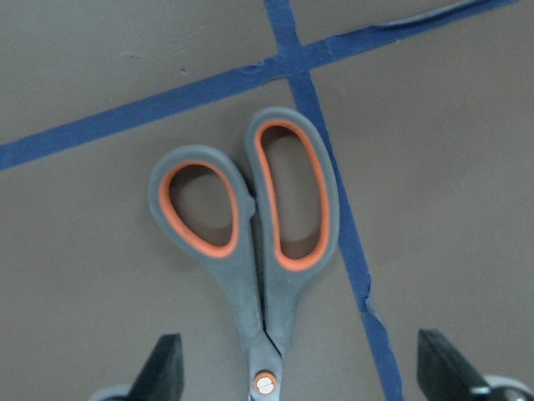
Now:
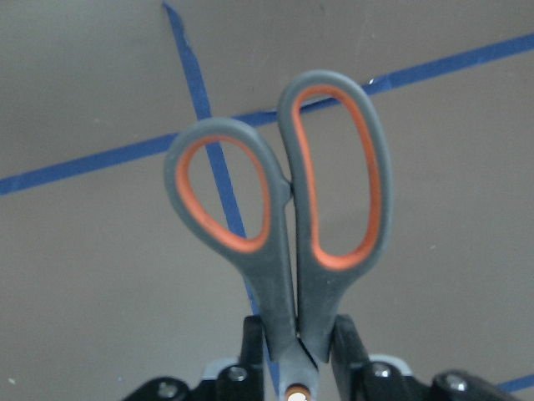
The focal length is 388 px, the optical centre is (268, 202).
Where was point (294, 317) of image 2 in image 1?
moved
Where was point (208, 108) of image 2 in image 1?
[292, 25]
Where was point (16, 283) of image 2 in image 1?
[15, 306]
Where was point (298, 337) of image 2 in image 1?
moved
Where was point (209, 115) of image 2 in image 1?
[294, 37]
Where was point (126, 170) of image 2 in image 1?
[172, 127]
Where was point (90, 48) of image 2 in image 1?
out of view
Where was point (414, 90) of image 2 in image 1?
out of view
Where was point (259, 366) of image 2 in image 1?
on the gripper
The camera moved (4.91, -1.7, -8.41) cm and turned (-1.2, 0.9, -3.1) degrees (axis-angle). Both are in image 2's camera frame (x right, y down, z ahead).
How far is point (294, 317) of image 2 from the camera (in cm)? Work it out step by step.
In image 1: it moved, so can't triangulate
Estimated depth ≈ 15.0 cm
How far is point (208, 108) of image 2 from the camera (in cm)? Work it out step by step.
In image 1: (292, 25)
Lens distortion: small
Without the rotation = (292, 25) rotated by (1.2, -0.9, 3.1) degrees = (296, 17)
Shift in y = 17 - 108 = -91 px
Pixels from centre = 17 - 202 = -185 px
Depth = (focal length · move down - pixels from centre · move ahead) / shift = (388 · (-1.7) - (-185) · (-8.41)) / (-91) = (-659.6 - 1555.85) / (-91) = -2215.45 / (-91) = 24.3 cm
